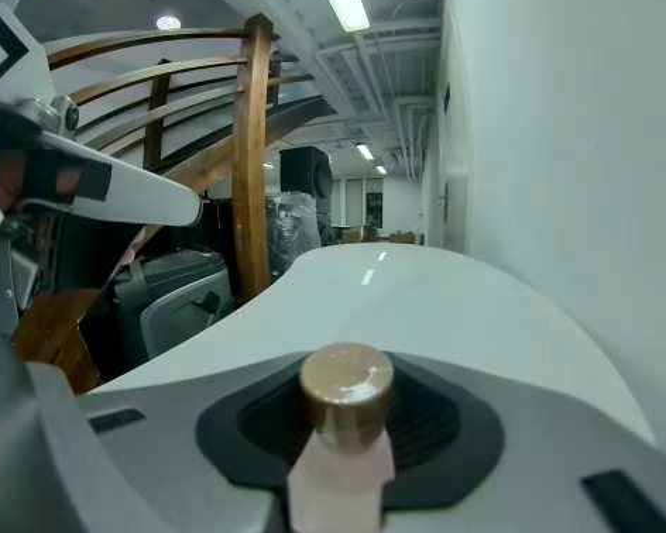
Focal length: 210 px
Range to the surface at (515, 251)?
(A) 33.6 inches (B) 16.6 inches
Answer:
(B) 16.6 inches
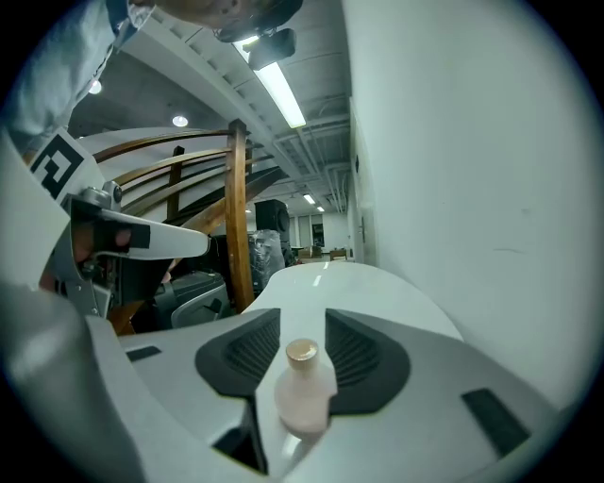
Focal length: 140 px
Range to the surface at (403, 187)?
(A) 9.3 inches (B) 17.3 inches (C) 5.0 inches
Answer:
(B) 17.3 inches
